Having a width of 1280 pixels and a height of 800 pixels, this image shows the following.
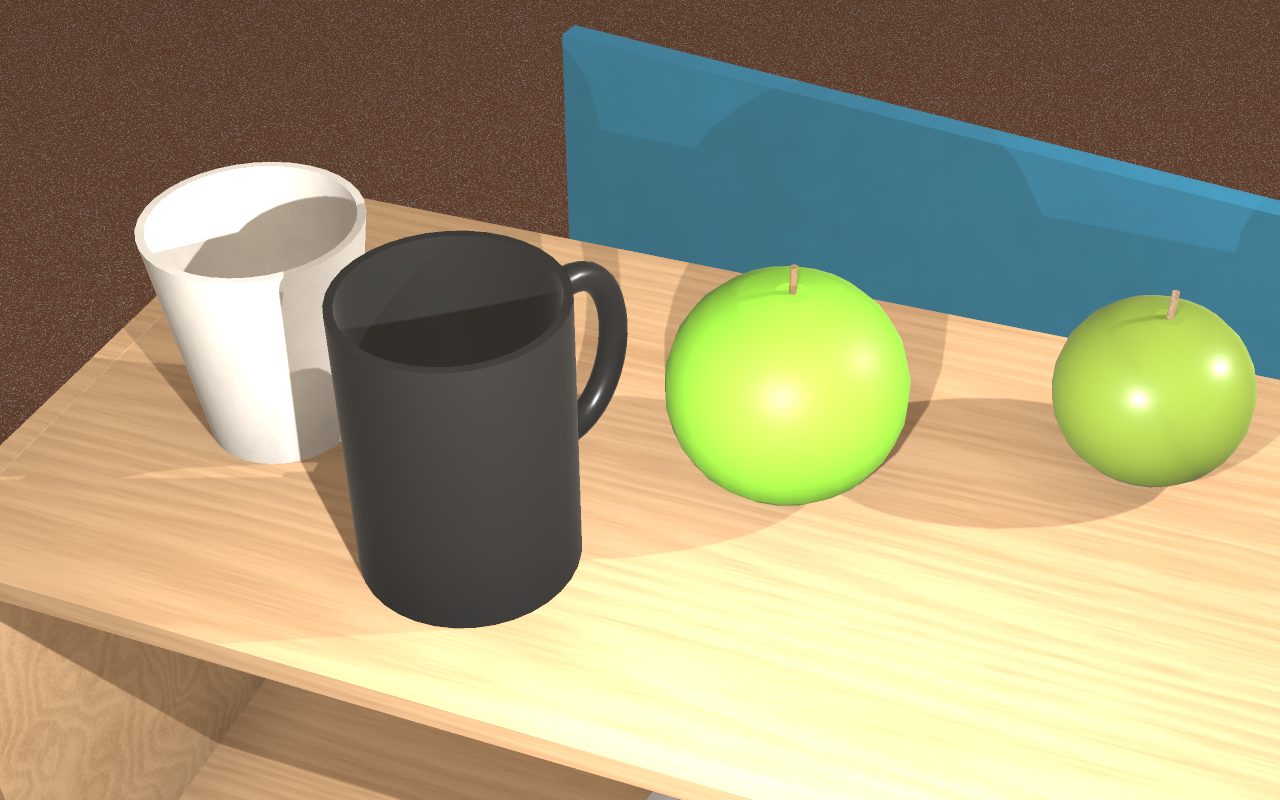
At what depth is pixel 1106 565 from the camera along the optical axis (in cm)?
54.8

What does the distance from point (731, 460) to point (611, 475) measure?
63 millimetres

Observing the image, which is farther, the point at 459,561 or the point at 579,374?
the point at 579,374

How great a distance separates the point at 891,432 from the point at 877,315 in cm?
3.9

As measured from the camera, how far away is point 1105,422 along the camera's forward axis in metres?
0.548

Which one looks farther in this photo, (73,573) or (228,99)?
(228,99)

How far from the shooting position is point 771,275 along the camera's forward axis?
54.9cm

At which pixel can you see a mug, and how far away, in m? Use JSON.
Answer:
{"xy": [471, 434], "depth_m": 0.478}

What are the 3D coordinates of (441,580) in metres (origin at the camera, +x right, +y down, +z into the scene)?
(-0.062, 0.056, 0.513)

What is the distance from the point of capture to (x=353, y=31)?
375.1 centimetres

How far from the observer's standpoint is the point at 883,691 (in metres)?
0.505

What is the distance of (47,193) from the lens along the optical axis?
3.198 meters

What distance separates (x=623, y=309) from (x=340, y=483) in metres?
0.120

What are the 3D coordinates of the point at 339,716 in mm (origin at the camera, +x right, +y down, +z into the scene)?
(-145, 153, 798)

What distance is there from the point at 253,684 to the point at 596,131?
2.261 feet

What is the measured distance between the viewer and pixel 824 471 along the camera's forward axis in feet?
1.749

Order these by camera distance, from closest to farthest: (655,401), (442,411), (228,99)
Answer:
1. (442,411)
2. (655,401)
3. (228,99)

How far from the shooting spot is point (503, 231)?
71.0 centimetres
